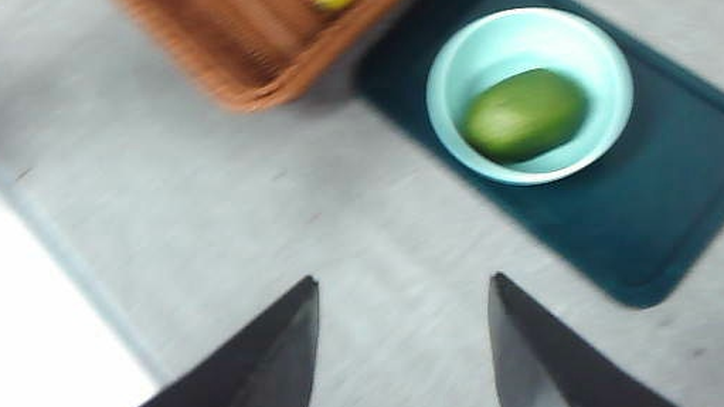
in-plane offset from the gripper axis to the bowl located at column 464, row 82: Right 4.3cm and down 4.9cm.
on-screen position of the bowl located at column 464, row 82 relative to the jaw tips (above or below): Above.
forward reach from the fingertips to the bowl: 32.3cm.
